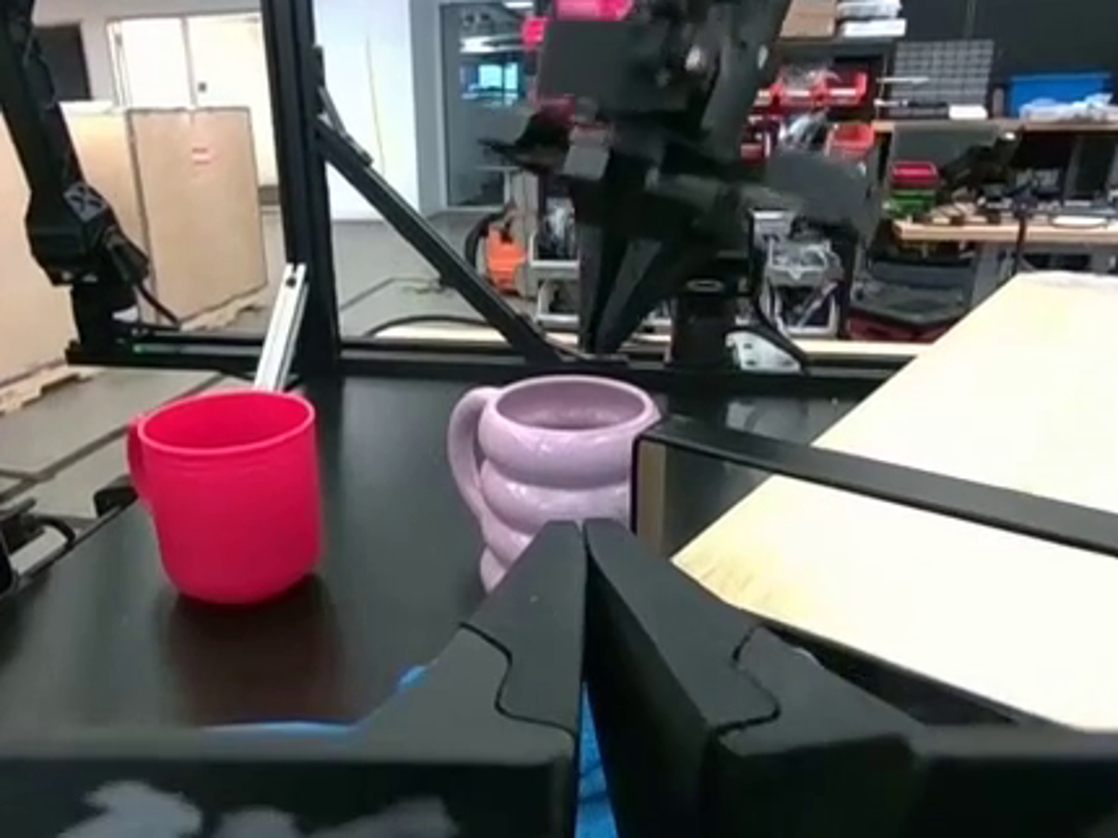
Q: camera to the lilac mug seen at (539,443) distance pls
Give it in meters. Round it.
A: I'd say 0.37 m.
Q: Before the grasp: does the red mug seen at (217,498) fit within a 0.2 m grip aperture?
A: Yes.
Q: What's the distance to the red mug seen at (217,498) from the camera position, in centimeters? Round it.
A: Close to 40 cm.
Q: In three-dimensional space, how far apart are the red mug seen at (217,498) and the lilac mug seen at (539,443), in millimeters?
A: ~157 mm
